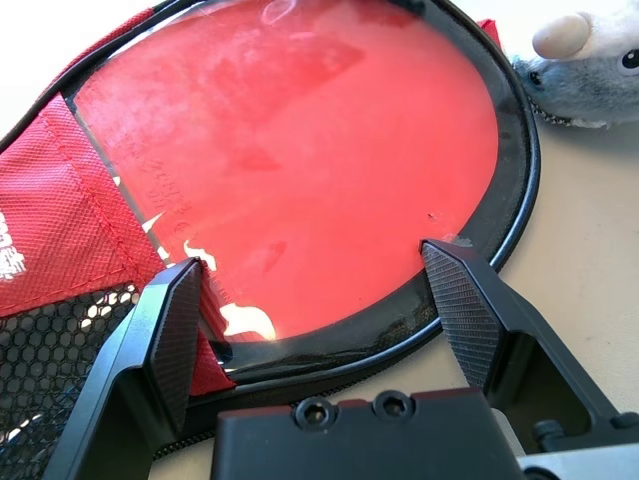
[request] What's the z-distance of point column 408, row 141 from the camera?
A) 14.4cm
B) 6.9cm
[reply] A)
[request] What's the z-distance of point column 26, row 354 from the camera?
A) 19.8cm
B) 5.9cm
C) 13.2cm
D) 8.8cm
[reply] C)
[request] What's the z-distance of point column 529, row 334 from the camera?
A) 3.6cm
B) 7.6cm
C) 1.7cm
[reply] B)
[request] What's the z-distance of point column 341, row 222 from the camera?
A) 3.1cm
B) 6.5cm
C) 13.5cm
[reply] C)
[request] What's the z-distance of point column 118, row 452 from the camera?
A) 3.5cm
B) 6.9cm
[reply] B)
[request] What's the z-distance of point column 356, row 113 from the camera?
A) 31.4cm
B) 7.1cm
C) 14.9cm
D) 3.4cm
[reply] C)
